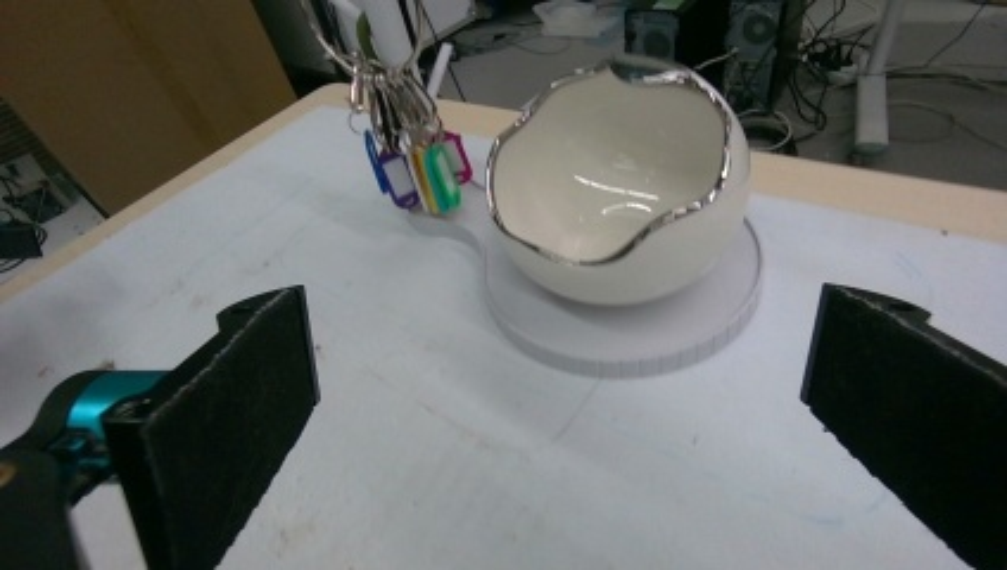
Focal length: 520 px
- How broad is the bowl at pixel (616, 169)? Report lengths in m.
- Around 0.122 meters, I'd say.
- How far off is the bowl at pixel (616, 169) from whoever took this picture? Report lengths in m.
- It's about 0.313 meters away.
